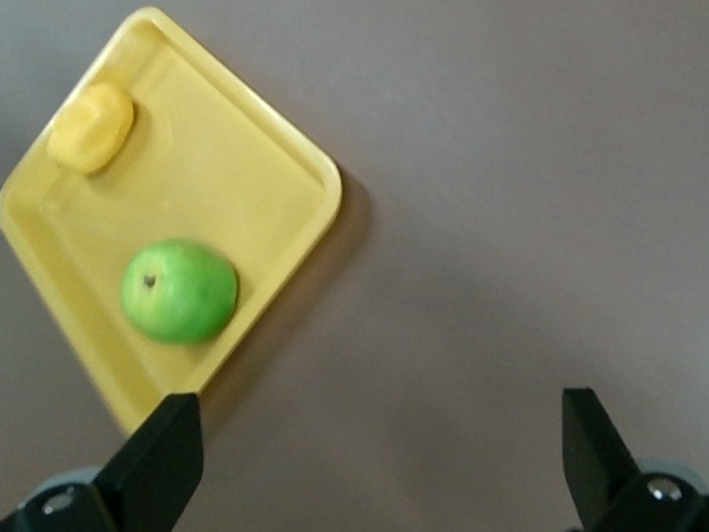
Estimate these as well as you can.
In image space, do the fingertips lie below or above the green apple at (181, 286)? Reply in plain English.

The fingertips appear below the green apple at (181, 286) in the picture.

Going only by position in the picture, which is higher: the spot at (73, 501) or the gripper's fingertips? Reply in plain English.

In the picture, the gripper's fingertips appear higher than the spot at (73, 501).

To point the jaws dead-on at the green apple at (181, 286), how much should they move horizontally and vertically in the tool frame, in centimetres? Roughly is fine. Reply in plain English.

Move 16cm to the left and 5cm down.

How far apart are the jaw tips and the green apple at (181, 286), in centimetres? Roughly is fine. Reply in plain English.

33cm.

